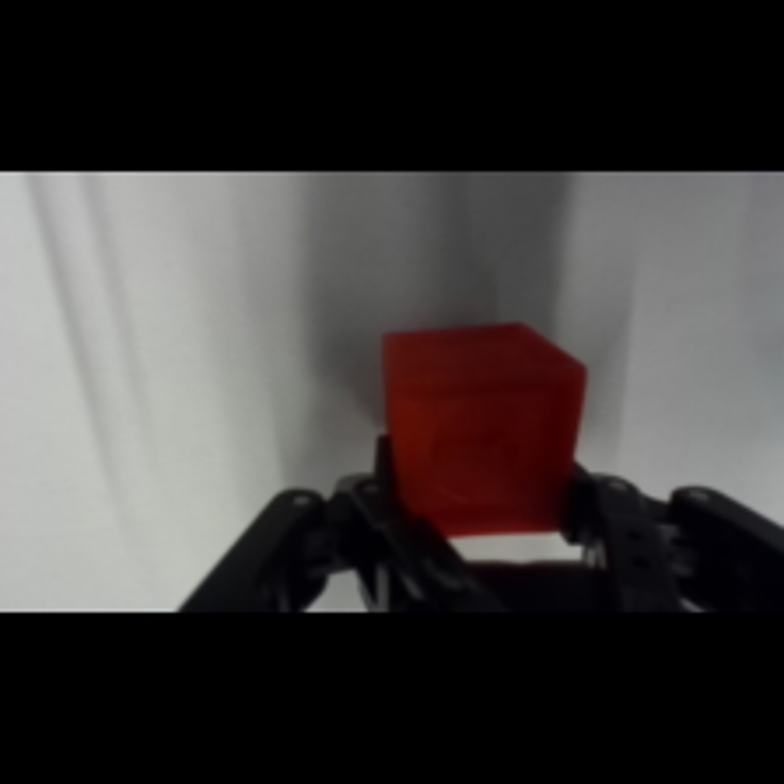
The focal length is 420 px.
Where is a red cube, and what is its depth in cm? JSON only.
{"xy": [484, 421], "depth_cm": 11.6}
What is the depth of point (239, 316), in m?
0.172
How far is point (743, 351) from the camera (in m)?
0.175
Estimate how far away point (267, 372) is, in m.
0.178
